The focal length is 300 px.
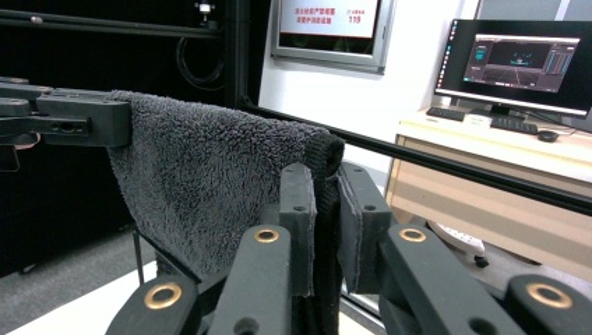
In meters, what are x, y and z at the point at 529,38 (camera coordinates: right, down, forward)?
(0.988, -0.543, 1.269)

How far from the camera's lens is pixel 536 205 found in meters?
1.089

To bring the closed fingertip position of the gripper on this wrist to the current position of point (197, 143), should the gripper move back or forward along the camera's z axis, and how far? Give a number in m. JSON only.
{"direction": "forward", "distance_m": 0.025}

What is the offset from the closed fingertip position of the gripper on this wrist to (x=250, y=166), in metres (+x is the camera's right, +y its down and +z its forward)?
(-0.026, -0.007, 0.002)

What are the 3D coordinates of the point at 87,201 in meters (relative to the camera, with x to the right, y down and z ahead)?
(-0.917, 0.152, 1.327)

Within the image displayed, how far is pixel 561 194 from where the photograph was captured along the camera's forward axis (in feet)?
2.505

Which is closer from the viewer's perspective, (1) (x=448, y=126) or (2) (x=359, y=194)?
(2) (x=359, y=194)

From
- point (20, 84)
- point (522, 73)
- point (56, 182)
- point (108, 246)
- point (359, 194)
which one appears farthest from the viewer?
point (108, 246)

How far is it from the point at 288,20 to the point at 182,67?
0.560m

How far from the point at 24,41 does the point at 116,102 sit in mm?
1140

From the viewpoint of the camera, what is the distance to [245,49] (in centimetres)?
138.1

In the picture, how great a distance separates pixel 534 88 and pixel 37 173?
205.0cm

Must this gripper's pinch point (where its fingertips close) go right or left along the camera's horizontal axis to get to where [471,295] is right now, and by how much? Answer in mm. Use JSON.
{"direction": "right", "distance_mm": 21}

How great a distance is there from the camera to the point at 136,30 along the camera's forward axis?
108.1cm

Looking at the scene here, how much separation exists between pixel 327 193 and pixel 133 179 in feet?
0.452

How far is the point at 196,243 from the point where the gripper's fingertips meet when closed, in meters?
0.081

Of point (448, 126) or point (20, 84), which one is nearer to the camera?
point (20, 84)

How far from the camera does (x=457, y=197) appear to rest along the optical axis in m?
1.258

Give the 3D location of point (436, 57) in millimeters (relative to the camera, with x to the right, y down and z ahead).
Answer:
(677, -526, 1452)

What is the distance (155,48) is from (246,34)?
39.0 cm

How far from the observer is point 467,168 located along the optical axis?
0.892 meters

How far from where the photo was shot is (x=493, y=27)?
1339mm

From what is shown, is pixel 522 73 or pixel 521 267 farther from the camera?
pixel 521 267

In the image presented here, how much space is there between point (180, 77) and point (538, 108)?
159.6cm

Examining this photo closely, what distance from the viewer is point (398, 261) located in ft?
0.208

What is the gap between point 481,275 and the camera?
1490 millimetres

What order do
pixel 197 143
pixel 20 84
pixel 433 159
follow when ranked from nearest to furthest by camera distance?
pixel 197 143 → pixel 20 84 → pixel 433 159
